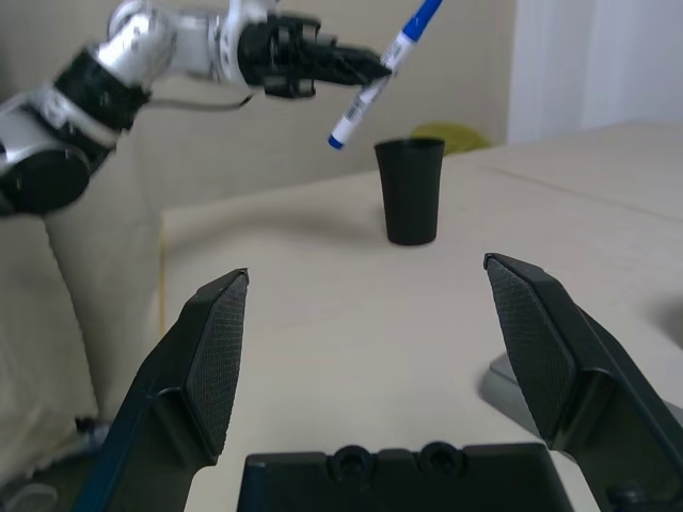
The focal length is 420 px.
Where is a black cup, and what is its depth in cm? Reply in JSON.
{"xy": [409, 162], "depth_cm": 47.7}
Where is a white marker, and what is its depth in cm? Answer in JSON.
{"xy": [409, 36], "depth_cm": 34.0}
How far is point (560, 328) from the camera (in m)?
0.088
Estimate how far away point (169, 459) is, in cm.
8.2
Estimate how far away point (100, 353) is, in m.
1.111
